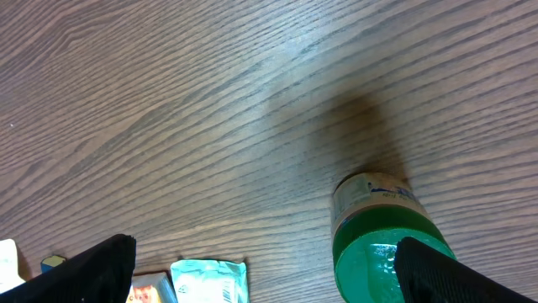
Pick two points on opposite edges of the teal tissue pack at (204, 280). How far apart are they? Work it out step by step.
Real size ≈ 7.9 cm
Edge pixels: (171, 280), (247, 280)
Size in pixels = 247 − 171 = 76 px
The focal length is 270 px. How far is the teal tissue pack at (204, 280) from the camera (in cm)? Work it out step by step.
Distance from the camera = focal length × real size / size in pixels = 270 × 7.9 / 76 = 28.1 cm
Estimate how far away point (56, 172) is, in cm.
28.7
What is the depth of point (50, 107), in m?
0.264
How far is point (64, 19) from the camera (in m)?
0.234
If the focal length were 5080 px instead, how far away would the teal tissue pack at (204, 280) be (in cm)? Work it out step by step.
Distance from the camera = focal length × real size / size in pixels = 5080 × 7.9 / 76 = 528.1 cm
